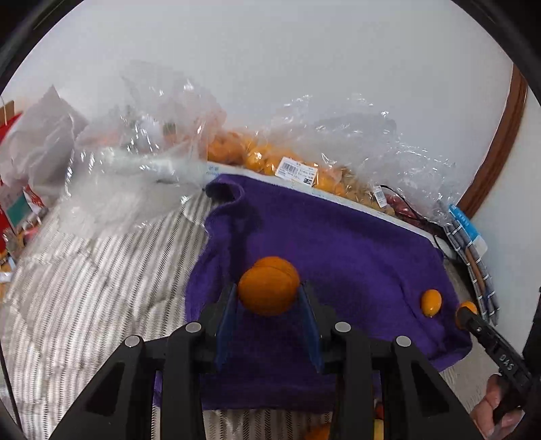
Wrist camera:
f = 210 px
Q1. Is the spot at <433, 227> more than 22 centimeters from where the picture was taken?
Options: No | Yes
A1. Yes

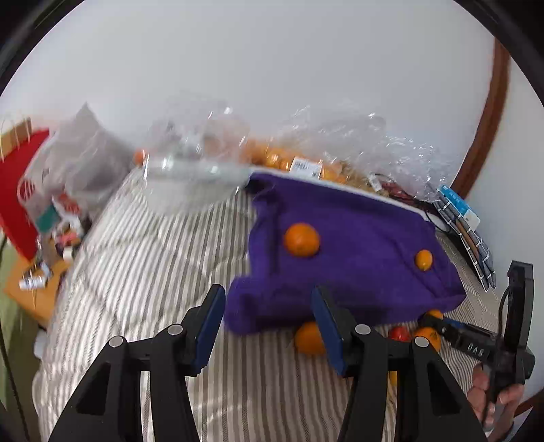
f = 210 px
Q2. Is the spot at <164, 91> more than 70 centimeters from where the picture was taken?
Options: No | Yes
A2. No

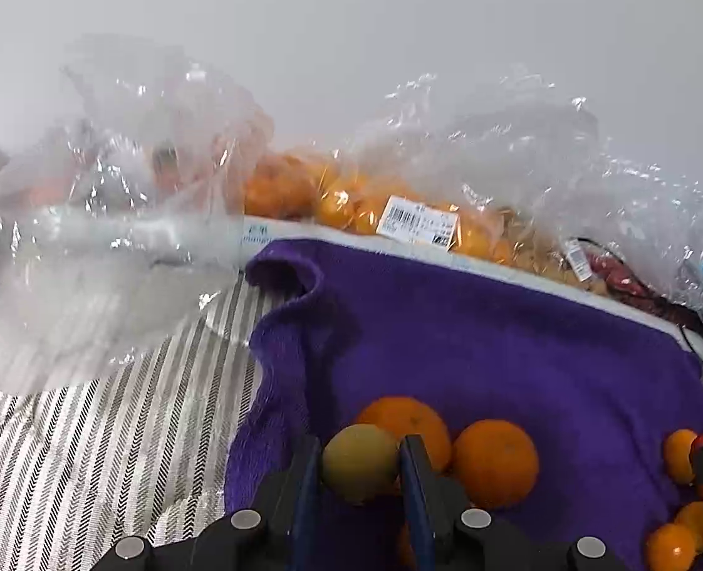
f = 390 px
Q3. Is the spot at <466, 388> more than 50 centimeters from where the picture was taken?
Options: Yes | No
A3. No

